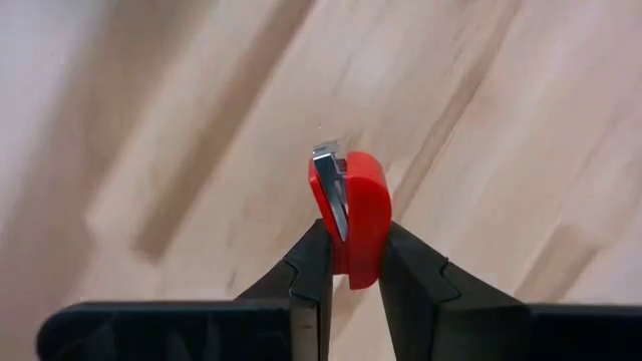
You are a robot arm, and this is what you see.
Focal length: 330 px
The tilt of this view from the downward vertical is 6 deg.
